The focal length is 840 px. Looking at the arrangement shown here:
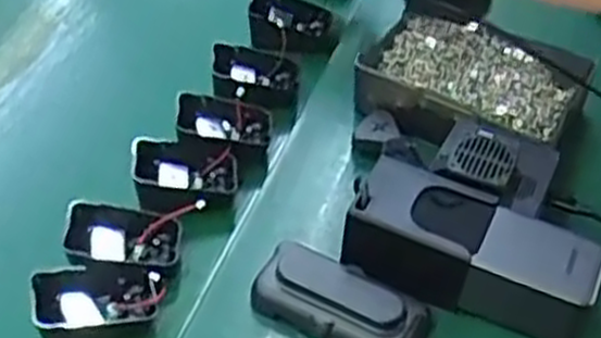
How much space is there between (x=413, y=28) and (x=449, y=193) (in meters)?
0.208

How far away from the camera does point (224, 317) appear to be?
52.5 centimetres

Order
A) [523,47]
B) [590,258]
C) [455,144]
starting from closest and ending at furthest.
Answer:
[590,258]
[455,144]
[523,47]

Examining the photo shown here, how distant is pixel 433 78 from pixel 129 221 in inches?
9.76

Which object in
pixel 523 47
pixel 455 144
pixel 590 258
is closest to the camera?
pixel 590 258

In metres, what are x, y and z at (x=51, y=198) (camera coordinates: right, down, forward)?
(-0.184, 0.022, 0.655)

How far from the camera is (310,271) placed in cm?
51.8

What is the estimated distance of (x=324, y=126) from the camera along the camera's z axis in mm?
656

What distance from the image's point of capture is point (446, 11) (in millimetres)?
640

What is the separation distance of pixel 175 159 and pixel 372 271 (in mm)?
165

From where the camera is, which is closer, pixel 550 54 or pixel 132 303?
pixel 132 303

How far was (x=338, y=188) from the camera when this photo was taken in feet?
1.989

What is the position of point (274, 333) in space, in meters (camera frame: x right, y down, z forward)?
(-0.015, 0.099, 0.513)

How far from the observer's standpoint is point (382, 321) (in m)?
0.491

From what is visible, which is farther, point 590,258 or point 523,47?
point 523,47

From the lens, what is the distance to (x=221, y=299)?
536 mm

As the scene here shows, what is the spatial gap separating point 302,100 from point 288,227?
0.420 feet

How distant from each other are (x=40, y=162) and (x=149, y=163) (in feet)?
0.394

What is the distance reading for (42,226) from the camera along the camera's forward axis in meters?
0.648

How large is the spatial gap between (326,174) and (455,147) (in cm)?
10.7

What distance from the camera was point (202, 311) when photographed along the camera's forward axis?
0.530 m

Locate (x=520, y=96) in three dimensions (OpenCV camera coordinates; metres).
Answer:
(0.166, -0.055, 0.627)

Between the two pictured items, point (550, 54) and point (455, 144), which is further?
point (550, 54)
